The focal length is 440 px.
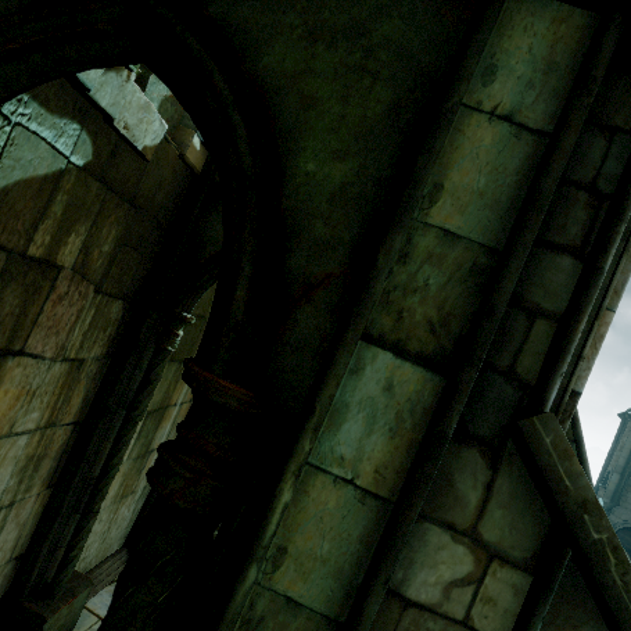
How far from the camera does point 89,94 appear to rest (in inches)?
152

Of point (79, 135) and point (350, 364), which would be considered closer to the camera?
point (350, 364)

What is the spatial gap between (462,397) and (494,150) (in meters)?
0.92

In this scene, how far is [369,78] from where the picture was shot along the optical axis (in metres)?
1.82

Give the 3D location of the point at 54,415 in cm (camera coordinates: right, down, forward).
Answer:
(-306, 119, 523)

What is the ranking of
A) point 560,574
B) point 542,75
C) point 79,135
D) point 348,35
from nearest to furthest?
point 560,574 < point 542,75 < point 348,35 < point 79,135

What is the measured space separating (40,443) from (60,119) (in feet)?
11.7

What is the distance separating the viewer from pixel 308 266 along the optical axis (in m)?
1.75

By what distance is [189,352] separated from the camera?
8.38 meters

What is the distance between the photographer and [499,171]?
5.44 feet

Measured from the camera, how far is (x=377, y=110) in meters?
1.80

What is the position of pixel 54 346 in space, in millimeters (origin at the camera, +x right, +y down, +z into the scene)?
(-2769, 337, 4786)

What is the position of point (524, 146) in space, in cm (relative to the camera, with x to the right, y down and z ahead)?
(78, -62, 166)

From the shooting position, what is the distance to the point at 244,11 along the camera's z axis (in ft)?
6.26

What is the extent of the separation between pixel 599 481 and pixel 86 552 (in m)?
29.6

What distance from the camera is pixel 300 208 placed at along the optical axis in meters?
1.78

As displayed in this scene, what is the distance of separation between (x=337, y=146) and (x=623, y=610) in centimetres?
195

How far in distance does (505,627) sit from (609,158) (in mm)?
1766

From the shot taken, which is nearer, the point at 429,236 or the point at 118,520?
the point at 429,236

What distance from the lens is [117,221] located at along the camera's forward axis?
16.4 feet

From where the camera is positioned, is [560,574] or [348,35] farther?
[348,35]

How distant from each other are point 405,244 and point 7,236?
356 cm

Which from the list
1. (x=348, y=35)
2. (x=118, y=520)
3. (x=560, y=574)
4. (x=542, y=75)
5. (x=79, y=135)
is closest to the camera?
(x=560, y=574)
